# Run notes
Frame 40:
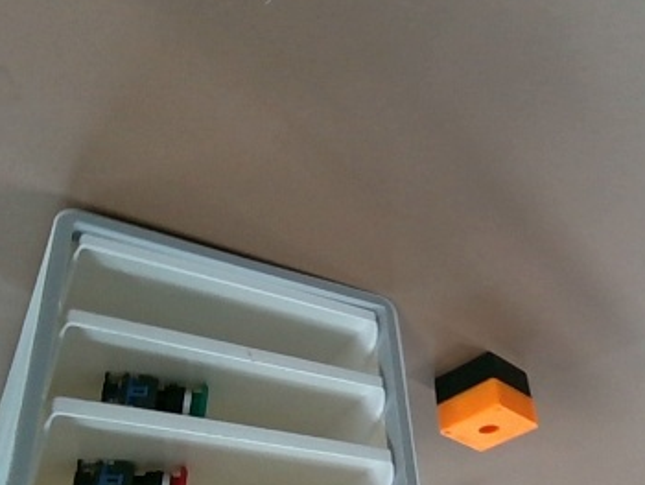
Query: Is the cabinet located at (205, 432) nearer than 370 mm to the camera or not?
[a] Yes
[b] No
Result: [b] No
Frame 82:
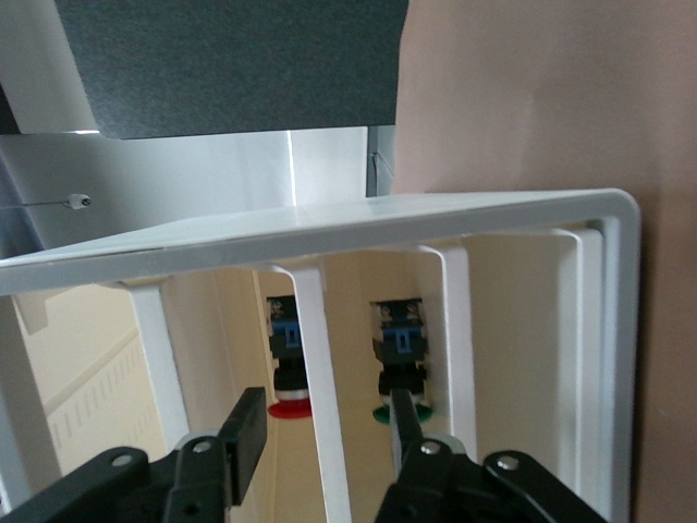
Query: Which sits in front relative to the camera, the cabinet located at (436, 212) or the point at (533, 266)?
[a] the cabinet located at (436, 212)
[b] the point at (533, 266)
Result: [a] the cabinet located at (436, 212)
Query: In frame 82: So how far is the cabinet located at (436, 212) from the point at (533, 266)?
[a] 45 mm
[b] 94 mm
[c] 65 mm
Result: [b] 94 mm
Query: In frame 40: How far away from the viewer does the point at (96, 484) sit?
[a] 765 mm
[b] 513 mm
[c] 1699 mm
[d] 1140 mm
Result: [b] 513 mm
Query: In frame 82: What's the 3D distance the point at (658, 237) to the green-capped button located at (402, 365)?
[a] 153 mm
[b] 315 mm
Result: [a] 153 mm
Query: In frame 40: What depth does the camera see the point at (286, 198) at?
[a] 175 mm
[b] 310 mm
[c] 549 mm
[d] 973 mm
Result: [c] 549 mm
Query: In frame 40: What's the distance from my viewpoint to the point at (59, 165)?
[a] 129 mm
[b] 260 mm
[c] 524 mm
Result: [c] 524 mm
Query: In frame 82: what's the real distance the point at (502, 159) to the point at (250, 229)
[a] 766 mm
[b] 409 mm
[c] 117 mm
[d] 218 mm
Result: [d] 218 mm
